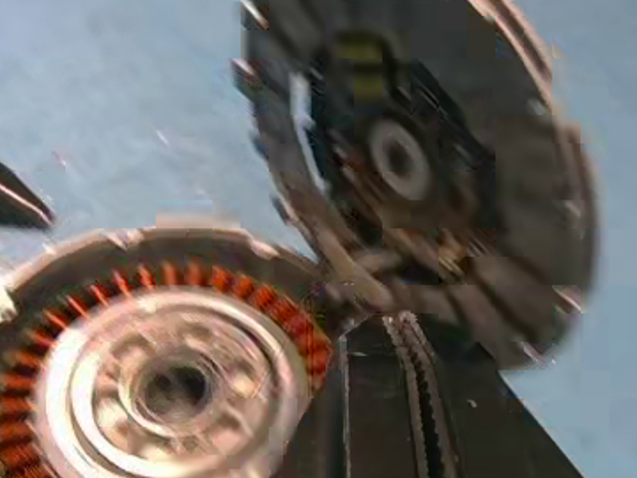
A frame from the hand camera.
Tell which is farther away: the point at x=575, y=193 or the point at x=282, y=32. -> The point at x=282, y=32.
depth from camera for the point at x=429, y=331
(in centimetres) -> 9.1 centimeters.
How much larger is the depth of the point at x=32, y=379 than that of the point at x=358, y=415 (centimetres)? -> 9.3 centimeters.
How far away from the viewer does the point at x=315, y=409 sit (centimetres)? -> 7.6 centimeters.
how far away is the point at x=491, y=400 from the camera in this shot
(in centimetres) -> 7.6 centimeters.
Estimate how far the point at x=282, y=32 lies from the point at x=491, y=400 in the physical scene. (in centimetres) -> 9.2 centimeters.
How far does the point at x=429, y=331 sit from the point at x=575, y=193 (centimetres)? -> 2.7 centimeters.
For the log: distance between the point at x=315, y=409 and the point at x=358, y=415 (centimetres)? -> 0.6 centimeters.
